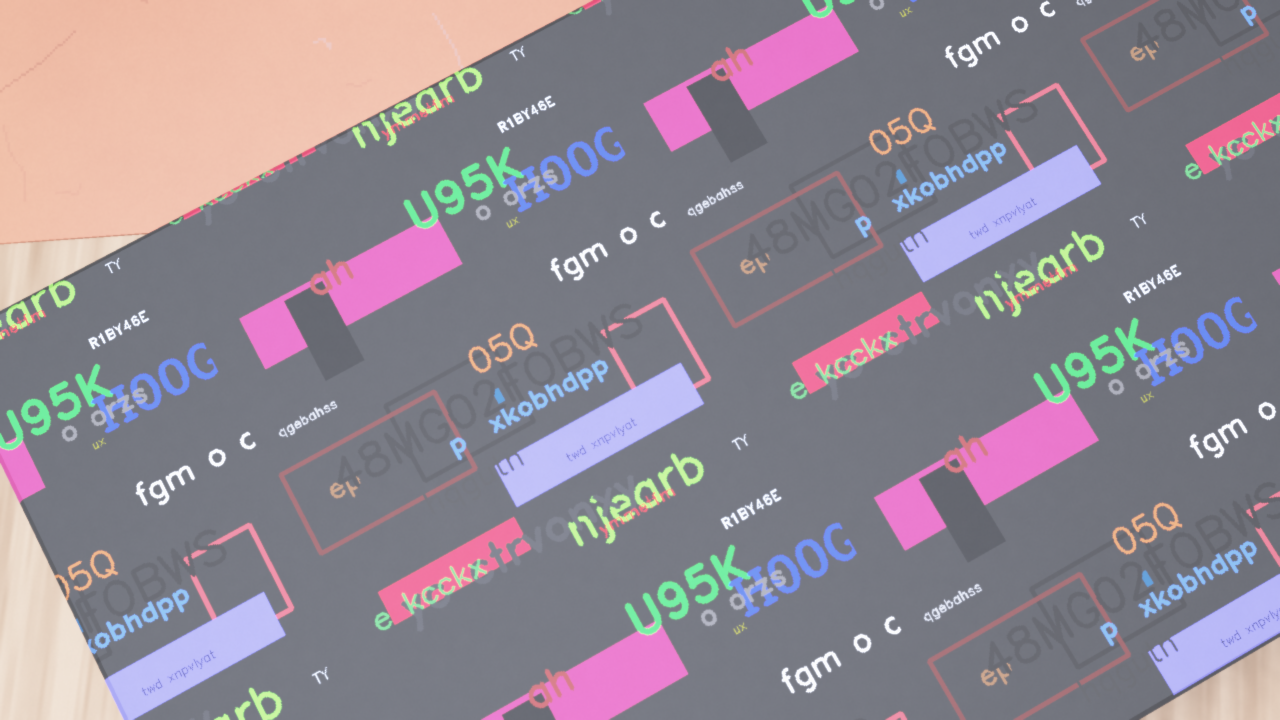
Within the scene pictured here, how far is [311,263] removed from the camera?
7.95 inches

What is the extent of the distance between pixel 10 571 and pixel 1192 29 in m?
0.196

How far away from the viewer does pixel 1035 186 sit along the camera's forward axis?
203mm

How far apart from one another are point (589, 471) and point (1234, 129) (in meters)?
0.097

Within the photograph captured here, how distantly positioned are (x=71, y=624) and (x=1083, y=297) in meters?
0.162

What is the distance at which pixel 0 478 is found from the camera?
0.247 metres

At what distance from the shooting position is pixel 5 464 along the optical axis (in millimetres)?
197

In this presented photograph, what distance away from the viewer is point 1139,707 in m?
0.191

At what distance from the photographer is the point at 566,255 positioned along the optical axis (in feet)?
0.663

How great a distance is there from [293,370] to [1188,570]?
118mm

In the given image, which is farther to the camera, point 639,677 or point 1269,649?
point 1269,649

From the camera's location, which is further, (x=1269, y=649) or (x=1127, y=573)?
(x=1269, y=649)

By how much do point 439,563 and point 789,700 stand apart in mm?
47

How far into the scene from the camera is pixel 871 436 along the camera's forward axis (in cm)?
19.7

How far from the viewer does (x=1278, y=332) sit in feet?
0.654

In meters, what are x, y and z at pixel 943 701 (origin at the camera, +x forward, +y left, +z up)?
(0.191, -0.038, -0.043)

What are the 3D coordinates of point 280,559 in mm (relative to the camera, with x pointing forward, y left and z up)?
(195, 46, -25)

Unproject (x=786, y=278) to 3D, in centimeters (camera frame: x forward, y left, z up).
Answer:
(20.1, -1.9, 1.1)

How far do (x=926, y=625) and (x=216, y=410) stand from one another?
0.312 feet

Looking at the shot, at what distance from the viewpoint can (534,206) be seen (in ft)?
0.667

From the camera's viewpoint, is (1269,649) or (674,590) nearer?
(674,590)
